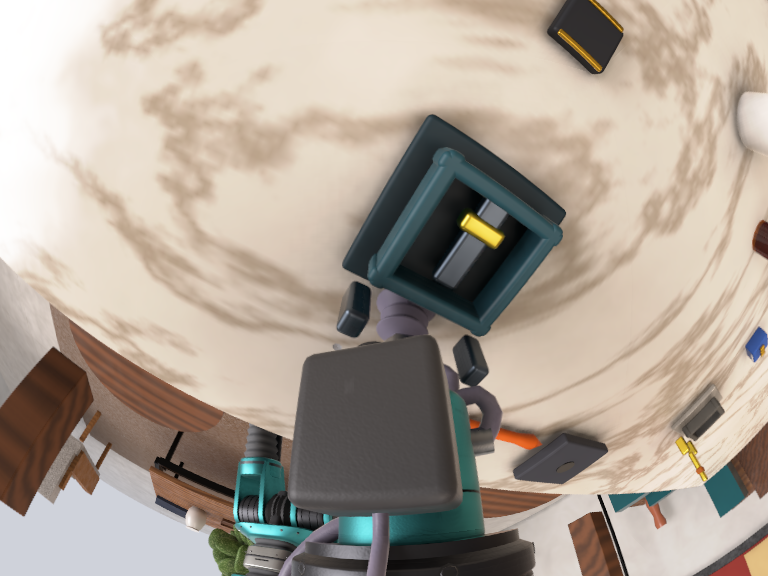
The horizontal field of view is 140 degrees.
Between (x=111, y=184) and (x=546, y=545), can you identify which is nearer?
(x=111, y=184)

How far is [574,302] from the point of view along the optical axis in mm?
135

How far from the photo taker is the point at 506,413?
0.17 meters

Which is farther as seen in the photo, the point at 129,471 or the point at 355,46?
the point at 129,471

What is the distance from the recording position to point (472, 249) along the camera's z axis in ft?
0.33

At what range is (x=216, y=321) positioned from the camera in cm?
14.1

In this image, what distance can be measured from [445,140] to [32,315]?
9.935ft

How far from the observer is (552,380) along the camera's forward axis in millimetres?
162

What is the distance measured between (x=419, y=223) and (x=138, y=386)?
61.9 cm

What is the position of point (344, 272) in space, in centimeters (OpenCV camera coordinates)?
(-1.6, -0.6, 12.8)

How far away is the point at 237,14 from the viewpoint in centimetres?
7.6

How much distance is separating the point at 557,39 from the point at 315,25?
0.09 metres

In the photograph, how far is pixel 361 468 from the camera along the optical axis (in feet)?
0.16

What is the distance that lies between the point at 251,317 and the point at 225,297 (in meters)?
0.02

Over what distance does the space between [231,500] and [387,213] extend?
3462 millimetres

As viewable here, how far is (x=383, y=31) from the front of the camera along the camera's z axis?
0.08 metres

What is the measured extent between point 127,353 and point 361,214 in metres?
0.18

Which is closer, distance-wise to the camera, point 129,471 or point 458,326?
point 458,326

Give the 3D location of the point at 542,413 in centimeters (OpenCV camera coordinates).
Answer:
(10.4, 8.2, 17.8)

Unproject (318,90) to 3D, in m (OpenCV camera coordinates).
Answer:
(-0.023, -0.069, 0.093)

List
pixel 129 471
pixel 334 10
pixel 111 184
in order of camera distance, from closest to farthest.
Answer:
pixel 334 10
pixel 111 184
pixel 129 471

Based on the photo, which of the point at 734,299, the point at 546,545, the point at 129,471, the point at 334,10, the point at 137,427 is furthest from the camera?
the point at 129,471

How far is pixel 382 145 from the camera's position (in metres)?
0.10
